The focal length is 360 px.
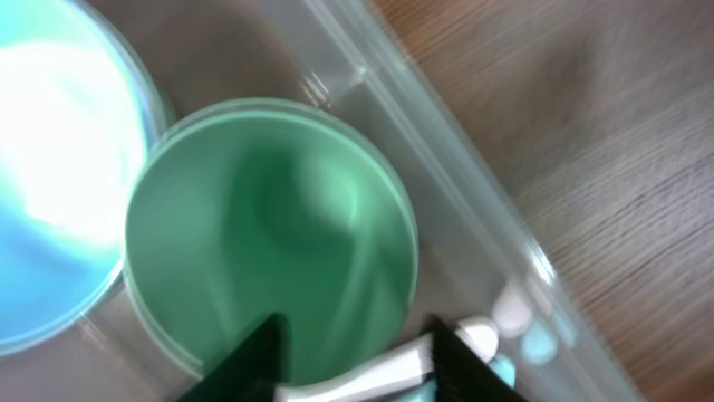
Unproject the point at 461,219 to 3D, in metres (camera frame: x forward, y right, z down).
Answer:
(0.183, 0.052, 0.009)

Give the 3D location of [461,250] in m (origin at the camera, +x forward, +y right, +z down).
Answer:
(0.185, 0.053, 0.025)

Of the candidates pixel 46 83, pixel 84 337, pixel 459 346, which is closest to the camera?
pixel 459 346

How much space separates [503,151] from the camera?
180mm

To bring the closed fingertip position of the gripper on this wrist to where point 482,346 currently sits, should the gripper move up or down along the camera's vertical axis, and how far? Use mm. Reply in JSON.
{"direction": "down", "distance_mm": 43}

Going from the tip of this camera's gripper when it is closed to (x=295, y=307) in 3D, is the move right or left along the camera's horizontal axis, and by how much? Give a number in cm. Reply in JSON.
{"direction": "left", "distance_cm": 2.5}

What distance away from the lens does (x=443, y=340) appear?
7.6cm

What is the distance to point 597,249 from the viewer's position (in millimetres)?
190

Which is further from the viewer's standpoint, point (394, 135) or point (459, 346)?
point (394, 135)

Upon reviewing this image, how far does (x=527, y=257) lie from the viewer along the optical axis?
0.617ft

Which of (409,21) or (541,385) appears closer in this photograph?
(409,21)

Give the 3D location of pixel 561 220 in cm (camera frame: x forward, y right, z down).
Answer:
(18.7, 10.6, 1.0)

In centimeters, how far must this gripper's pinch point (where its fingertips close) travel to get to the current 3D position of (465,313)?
11.3

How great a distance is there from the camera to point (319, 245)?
185 mm

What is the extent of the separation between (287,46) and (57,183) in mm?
124

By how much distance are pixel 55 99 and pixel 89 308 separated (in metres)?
0.10

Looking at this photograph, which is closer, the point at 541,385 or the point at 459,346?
the point at 459,346

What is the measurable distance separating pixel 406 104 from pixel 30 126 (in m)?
0.17

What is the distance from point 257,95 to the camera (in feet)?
0.56

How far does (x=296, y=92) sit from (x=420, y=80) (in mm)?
59

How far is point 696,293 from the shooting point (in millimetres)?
197

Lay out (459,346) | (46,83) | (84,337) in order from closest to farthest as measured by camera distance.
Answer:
1. (459,346)
2. (46,83)
3. (84,337)

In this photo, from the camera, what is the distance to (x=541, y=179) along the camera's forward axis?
0.18 metres

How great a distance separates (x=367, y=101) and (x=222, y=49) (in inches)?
2.78

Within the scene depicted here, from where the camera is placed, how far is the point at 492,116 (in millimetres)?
178

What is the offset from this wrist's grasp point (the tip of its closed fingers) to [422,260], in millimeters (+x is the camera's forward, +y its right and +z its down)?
(89, 34, -4)
